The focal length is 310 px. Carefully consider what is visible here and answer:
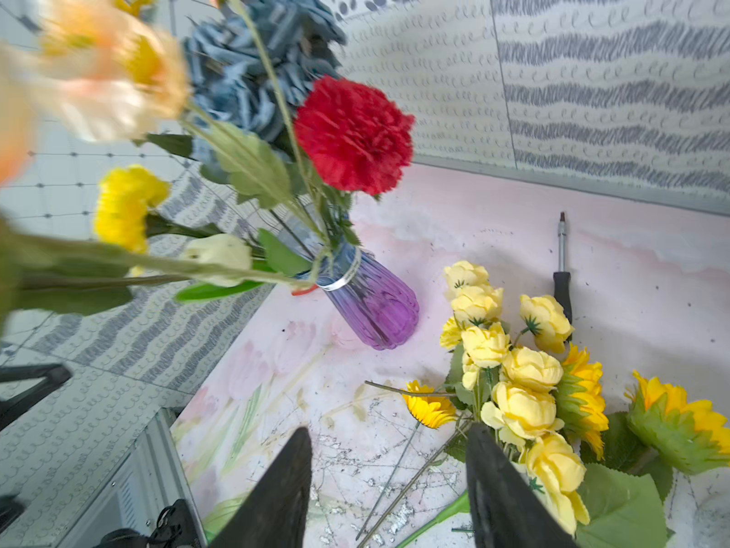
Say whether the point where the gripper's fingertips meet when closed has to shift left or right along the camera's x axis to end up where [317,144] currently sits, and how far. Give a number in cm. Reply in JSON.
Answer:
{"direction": "left", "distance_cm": 3.4}

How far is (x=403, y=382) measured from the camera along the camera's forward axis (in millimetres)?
435

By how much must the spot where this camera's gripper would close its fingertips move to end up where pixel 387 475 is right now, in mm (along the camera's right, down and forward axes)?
(23, 187, 294)

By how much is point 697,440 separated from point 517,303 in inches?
8.14

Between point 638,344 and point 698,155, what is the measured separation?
222mm

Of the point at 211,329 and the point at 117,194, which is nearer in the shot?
the point at 117,194

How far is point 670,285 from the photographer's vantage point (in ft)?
1.075

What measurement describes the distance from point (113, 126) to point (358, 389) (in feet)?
1.351

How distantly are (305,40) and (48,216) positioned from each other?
1.569 ft

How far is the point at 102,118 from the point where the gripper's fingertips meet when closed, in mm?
158

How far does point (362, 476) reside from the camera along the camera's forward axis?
405mm

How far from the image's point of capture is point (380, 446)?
16.18 inches

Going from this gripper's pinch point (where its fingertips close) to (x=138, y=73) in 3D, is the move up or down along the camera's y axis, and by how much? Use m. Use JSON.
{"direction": "up", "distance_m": 0.123}

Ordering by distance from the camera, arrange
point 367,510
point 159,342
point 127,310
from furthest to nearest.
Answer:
1. point 159,342
2. point 127,310
3. point 367,510

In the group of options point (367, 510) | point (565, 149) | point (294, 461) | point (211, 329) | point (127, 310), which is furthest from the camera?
point (211, 329)

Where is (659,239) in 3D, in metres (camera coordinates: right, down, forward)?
(0.365, -0.040, 0.353)

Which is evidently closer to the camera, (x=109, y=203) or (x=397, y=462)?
(x=109, y=203)

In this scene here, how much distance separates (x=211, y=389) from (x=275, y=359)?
6.39 inches

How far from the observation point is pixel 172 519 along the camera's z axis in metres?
0.507

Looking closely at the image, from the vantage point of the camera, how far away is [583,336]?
34.8cm

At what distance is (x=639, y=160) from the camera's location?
380 mm

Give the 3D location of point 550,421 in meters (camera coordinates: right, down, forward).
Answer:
(0.153, 0.113, 0.245)

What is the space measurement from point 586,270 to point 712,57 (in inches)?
8.80

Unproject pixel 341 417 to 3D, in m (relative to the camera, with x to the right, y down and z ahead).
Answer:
(-0.034, 0.197, 0.461)

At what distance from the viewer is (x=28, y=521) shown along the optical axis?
0.599m

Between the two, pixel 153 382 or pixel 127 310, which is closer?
pixel 127 310

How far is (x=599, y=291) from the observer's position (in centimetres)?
36.2
